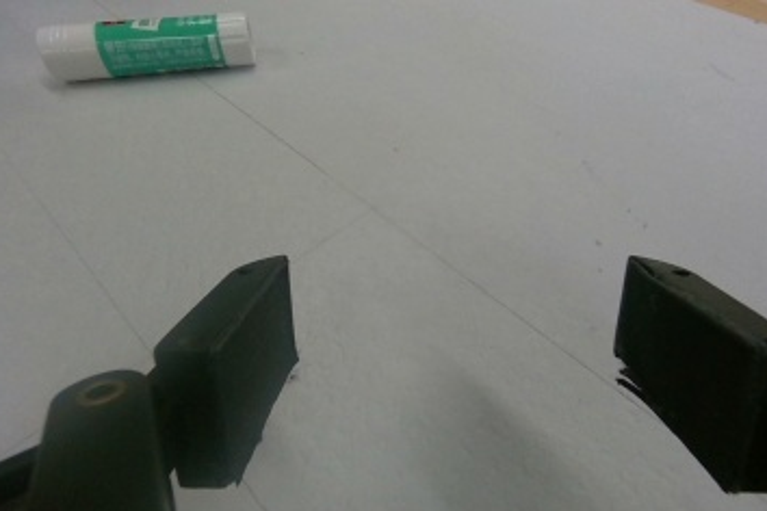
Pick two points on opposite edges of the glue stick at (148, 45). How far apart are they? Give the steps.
Real size ≈ 9.7 cm
Endpoints: (43, 55), (250, 37)
Apparent size = √((250 - 43)² + (55 - 37)²) = 208 px
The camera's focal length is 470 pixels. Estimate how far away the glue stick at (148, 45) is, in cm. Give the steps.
Distance = focal length × real size / apparent size = 470 × 9.7 / 208 = 21.9 cm
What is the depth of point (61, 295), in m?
0.159
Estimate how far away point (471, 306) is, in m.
0.162
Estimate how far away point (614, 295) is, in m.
0.168
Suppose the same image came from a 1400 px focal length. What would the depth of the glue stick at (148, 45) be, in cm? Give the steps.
Distance = focal length × real size / apparent size = 1400 × 9.7 / 208 = 65.3 cm
